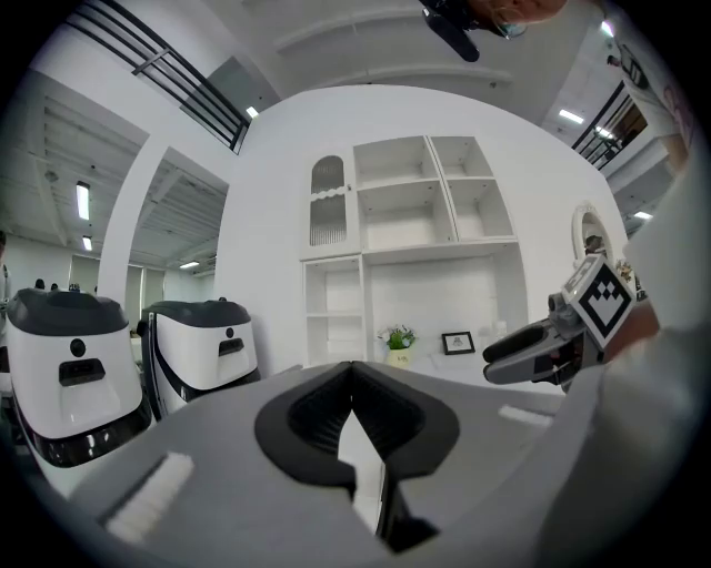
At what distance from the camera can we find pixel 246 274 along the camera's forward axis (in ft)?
3.90

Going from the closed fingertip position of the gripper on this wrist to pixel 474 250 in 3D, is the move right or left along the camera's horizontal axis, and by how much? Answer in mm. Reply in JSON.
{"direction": "right", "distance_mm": 558}

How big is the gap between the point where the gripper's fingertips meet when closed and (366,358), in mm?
590

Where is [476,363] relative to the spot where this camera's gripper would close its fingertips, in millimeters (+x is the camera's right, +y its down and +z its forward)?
(513, 290, 461)

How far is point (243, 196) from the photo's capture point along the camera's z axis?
133.5cm

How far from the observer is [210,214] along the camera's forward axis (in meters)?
2.21

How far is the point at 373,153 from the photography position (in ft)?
2.74

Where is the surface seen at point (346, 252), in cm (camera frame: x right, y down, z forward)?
(-2.6, -12.5, 70.0)

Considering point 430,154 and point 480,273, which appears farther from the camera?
point 480,273

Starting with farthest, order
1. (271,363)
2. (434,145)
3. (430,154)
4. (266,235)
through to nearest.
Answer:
(266,235) → (271,363) → (434,145) → (430,154)

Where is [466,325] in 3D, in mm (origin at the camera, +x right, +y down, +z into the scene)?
(599, 231, 770)

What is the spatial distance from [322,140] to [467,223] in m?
1.30

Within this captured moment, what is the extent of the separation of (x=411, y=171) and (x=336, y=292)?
909 millimetres

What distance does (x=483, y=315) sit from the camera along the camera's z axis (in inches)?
29.46

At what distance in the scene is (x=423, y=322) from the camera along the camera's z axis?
832mm

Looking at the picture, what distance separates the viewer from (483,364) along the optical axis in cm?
54.6

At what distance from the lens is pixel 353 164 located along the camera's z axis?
74.7cm

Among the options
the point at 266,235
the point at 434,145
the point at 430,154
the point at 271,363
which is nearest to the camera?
the point at 430,154

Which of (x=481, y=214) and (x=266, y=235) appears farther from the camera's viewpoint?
(x=266, y=235)

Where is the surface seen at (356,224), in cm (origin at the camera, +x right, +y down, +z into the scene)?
(1.7, -24.8, 70.1)

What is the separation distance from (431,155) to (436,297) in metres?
0.73

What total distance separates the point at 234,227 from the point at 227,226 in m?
0.15

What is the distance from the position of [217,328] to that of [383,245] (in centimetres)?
96.9

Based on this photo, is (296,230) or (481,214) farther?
(296,230)

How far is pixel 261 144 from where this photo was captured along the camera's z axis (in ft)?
4.65

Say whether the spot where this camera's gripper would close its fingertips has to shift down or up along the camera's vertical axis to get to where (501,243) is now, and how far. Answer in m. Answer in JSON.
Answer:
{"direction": "up", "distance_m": 0.215}

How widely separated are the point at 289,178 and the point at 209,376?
4.669 feet
